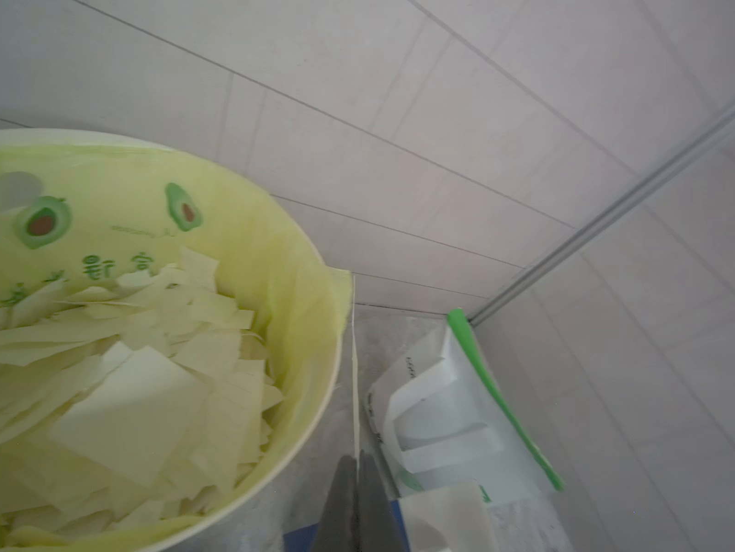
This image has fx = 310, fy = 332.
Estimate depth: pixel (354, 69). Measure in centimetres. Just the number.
35.8
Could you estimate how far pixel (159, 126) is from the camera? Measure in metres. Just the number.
0.348
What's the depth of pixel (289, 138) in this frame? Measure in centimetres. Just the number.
39.7
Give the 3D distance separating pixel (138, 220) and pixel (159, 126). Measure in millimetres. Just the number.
138
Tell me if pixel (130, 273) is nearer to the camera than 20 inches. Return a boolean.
True
